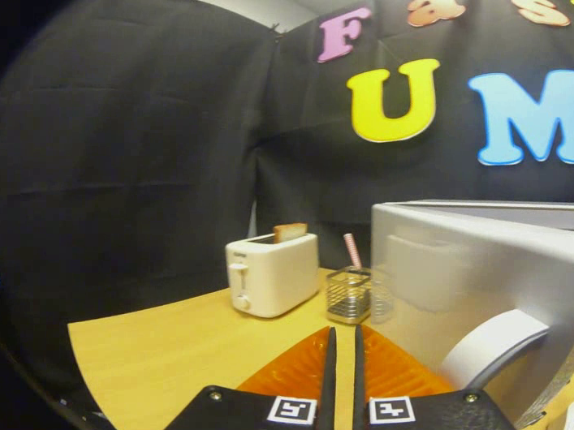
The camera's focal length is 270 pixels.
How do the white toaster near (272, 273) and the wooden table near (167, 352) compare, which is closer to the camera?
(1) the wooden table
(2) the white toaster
1
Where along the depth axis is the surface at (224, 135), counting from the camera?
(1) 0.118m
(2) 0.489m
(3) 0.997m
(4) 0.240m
3
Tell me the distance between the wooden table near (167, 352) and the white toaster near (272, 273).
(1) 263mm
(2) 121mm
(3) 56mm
1
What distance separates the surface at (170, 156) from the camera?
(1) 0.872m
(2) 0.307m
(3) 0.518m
1
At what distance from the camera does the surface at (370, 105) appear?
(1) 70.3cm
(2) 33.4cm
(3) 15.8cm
1
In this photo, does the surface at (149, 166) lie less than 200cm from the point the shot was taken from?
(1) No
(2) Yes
2
